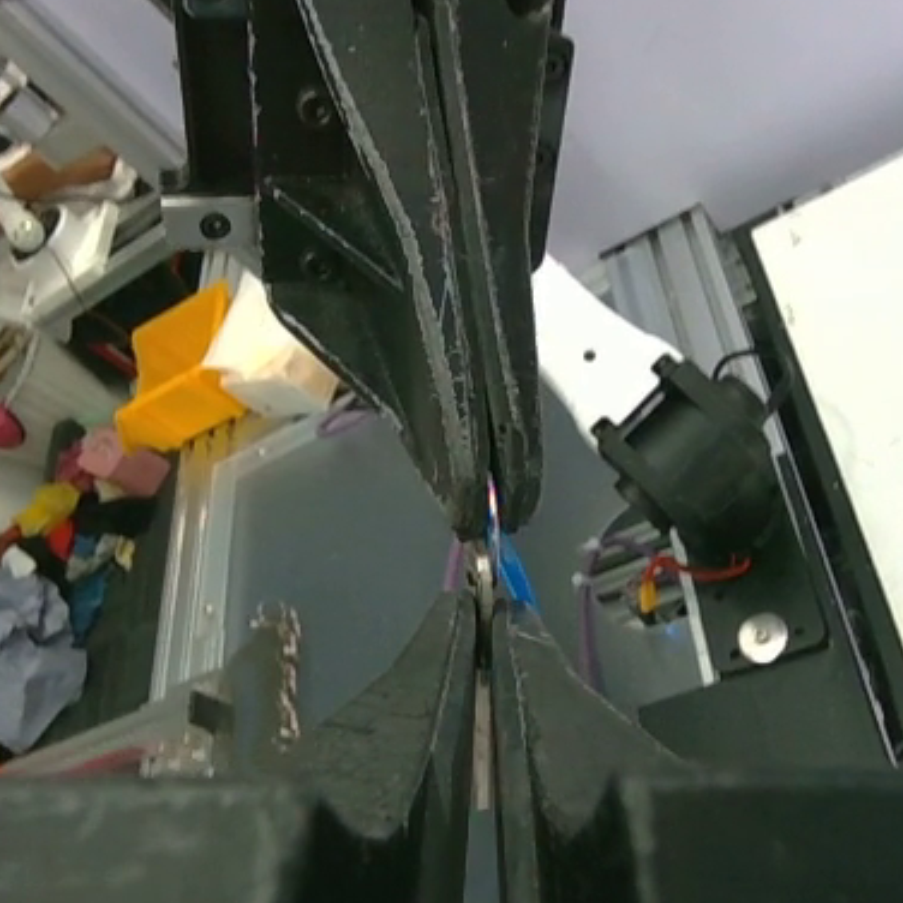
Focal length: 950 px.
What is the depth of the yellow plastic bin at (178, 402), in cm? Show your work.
Physical span ≈ 13.9 cm
Edge pixels: (165, 313), (184, 442)
Apparent span = sqrt((184 - 165)^2 + (442 - 313)^2) = 130 px
Depth = focal length * physical span / apparent span = 950 * 13.9 / 130 = 101.6 cm
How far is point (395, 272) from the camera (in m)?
0.158
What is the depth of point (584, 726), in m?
0.090
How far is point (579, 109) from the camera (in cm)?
68.8
